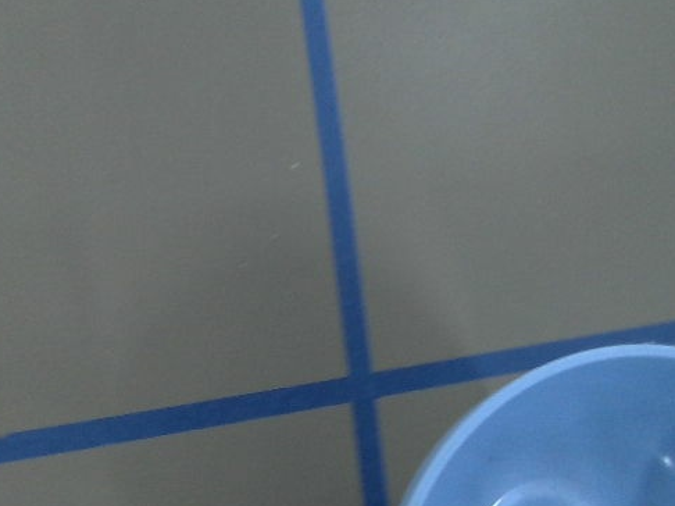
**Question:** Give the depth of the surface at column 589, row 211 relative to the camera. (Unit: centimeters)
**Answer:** 27.5 cm, roughly.

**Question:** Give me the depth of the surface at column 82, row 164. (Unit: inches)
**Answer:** About 9.5 in.

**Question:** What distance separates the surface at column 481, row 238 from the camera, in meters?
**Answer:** Roughly 0.263 m.

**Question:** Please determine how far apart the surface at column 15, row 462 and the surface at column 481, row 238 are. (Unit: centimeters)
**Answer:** Approximately 19.3 cm.

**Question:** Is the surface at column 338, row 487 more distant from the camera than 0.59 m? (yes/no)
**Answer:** No.

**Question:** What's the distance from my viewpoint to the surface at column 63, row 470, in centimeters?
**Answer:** 22.6 cm from the camera.

